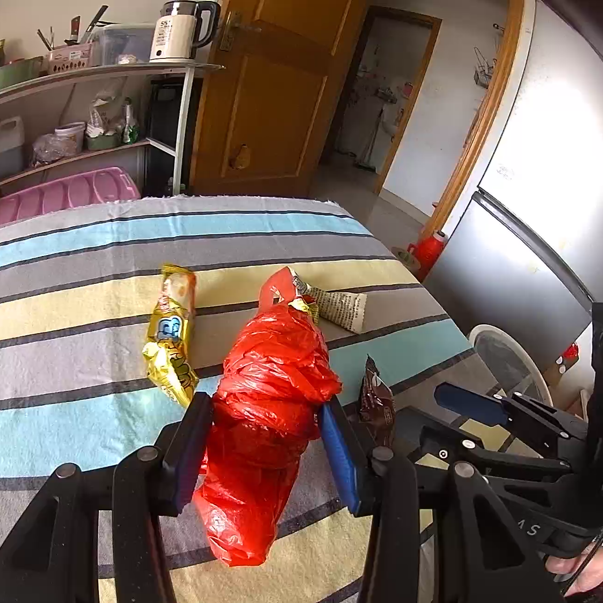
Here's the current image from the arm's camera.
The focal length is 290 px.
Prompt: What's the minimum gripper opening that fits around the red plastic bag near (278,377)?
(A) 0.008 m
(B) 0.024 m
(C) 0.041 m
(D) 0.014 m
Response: C

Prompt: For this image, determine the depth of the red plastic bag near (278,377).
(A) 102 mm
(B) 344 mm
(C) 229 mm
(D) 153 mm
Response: A

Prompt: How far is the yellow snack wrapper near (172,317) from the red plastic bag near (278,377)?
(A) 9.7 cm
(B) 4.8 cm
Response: A

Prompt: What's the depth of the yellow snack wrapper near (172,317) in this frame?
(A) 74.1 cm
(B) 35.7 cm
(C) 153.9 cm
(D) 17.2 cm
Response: D

